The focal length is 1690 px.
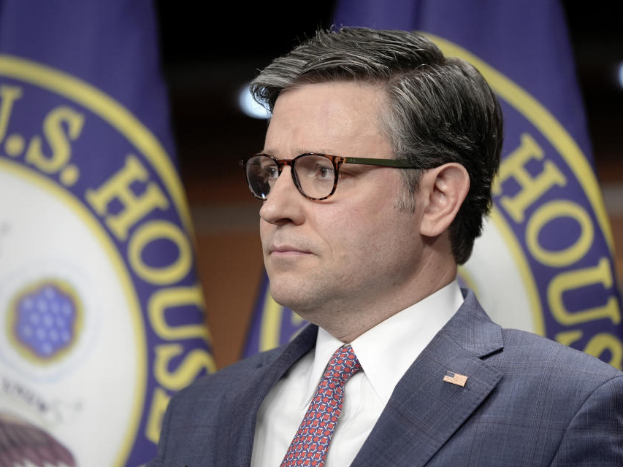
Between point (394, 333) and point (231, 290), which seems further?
point (231, 290)

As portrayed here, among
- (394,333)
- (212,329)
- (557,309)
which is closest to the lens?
(394,333)

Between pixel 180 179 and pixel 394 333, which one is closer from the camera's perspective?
pixel 394 333

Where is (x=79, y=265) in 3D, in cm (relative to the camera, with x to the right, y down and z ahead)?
(-61, 9, 445)

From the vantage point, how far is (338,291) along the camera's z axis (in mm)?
2877

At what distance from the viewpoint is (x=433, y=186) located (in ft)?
10.0

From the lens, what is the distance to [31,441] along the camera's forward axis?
14.1ft

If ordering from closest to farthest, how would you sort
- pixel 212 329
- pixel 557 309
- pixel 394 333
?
pixel 394 333 → pixel 557 309 → pixel 212 329

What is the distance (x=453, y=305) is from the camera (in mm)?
3103

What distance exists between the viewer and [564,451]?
2.43 meters

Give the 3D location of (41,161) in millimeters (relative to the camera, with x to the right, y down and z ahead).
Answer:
(-718, -192, 4514)

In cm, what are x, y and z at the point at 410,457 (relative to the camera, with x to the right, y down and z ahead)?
(15, 34, 256)

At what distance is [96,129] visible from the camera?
4.58m

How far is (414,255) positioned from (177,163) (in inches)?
68.6

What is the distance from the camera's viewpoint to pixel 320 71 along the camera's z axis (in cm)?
307

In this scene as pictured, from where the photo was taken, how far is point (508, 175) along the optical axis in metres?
4.17

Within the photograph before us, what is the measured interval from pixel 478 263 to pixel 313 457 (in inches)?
57.5

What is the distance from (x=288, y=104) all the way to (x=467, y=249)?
1.59ft

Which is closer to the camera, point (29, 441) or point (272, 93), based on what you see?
point (272, 93)

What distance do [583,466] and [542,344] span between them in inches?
18.6

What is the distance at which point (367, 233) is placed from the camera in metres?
2.87

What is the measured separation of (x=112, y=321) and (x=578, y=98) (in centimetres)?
133

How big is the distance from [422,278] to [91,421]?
154 centimetres
